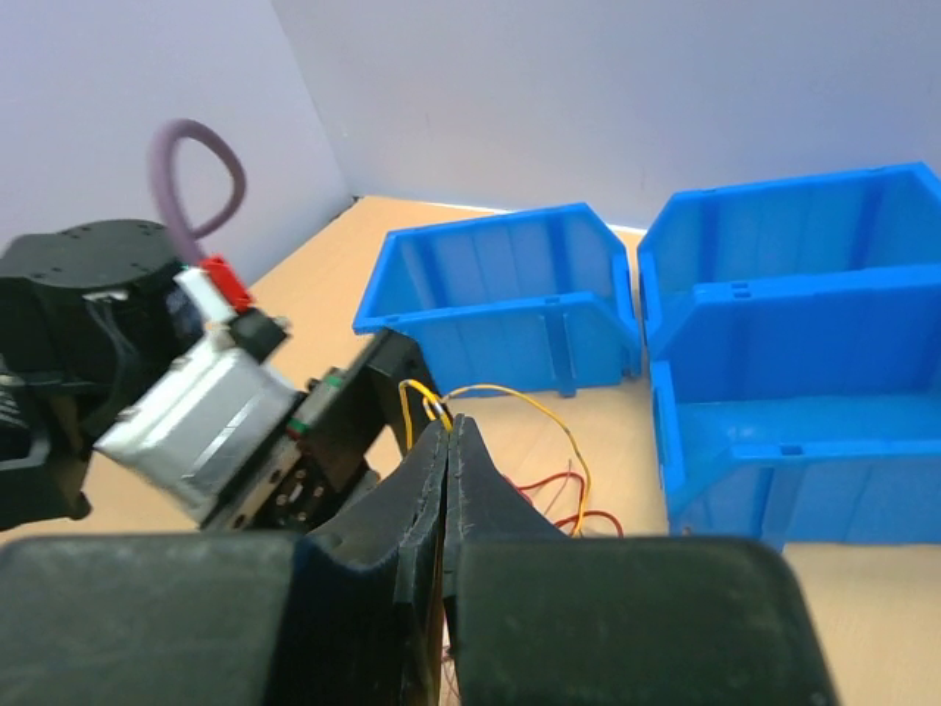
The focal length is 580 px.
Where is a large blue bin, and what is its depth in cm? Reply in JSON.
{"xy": [796, 383], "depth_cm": 45.7}
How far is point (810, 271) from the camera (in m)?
0.554
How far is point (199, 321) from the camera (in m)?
0.240
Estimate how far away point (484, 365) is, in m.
0.523
